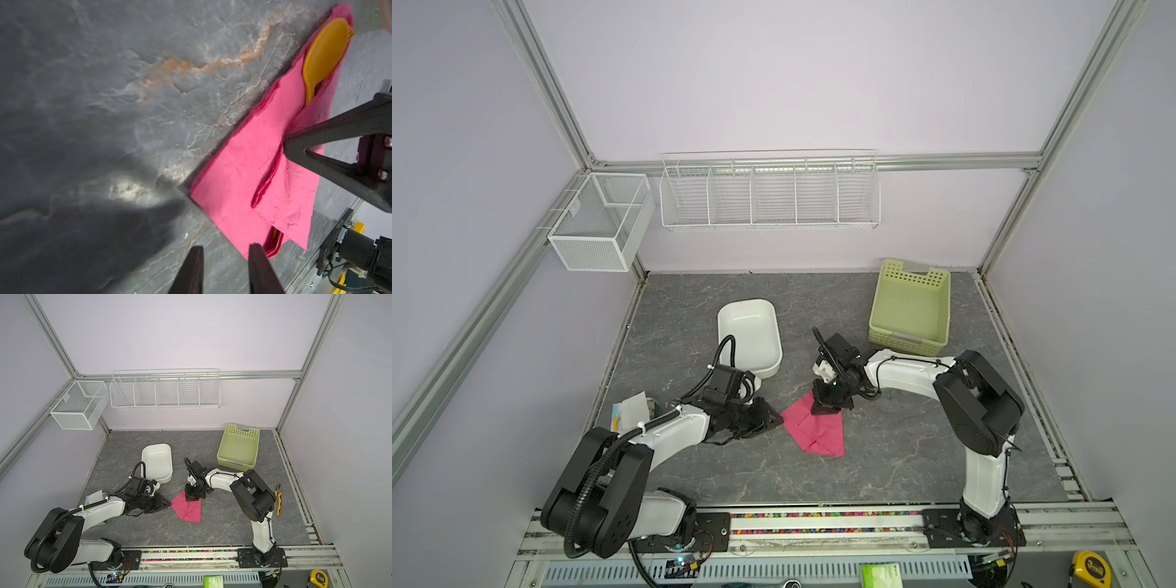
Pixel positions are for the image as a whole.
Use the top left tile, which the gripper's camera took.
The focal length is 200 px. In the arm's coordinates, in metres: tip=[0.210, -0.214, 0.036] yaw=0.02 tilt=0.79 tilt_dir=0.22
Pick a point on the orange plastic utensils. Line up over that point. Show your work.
Orange plastic utensils: pixel (320, 63)
Going straight down, the gripper lands at: (190, 231)
Error right in the picture: about 0.116 m
Error up in the picture: about 0.085 m
Picture right, in the arm's axes = (cos(yaw), sin(yaw)) = (cos(0.02), sin(0.02)) = (1.000, 0.020)
Picture up, in the arm's axes = (-sin(yaw), cos(yaw)) = (-0.020, 1.000)
Move = error right * picture right + error up * picture up = 0.116 * (1.000, 0.020) + 0.085 * (-0.020, 1.000) = (0.114, 0.087) m
New position = tip + move = (0.210, -0.214) + (0.114, 0.087) = (0.324, -0.127) m
Distance to move = sqrt(0.114^2 + 0.087^2) = 0.143 m
Lined up already (within 0.02 m)? 0.143 >= 0.02, so no
